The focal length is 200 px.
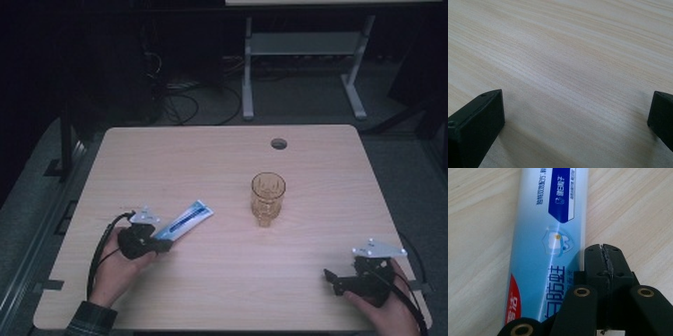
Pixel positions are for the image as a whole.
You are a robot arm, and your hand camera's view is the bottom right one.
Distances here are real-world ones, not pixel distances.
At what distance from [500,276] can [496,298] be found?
13 mm

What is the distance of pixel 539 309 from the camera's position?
87 mm

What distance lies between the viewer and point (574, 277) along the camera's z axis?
0.085 metres

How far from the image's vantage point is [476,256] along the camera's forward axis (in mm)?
128

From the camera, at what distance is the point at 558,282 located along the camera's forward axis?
0.100m

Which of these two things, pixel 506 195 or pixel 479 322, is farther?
pixel 506 195

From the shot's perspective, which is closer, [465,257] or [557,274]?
[557,274]

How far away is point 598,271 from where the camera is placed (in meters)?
0.080

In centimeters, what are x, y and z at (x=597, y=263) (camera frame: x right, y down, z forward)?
(1.7, 0.5, 8.6)

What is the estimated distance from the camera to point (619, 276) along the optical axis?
7.7 cm

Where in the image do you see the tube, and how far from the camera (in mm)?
(547, 230), 109 mm

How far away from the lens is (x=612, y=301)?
0.078 meters

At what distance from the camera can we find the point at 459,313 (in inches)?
4.61

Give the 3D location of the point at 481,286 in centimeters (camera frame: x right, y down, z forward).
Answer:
(-4.6, 2.0, 12.2)

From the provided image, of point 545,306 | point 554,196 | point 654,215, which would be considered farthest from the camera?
point 654,215

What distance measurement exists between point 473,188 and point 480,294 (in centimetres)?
7.5

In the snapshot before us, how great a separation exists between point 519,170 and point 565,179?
49 mm
